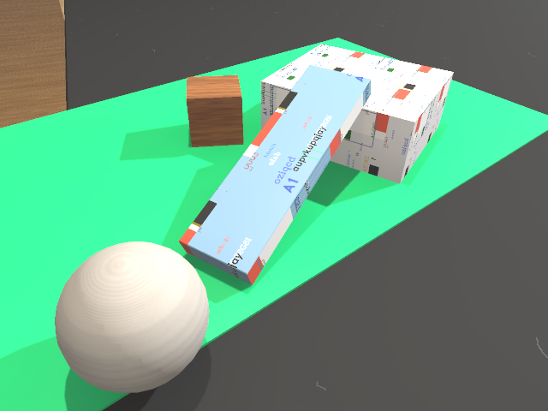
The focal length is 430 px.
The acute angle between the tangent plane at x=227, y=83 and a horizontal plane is 0°.
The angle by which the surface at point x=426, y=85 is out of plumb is 90°.
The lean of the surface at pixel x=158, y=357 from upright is 13°.
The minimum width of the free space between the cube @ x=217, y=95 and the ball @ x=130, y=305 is 14.4 centimeters.
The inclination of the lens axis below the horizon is 39°.
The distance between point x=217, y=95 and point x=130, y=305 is 19.4 centimeters.
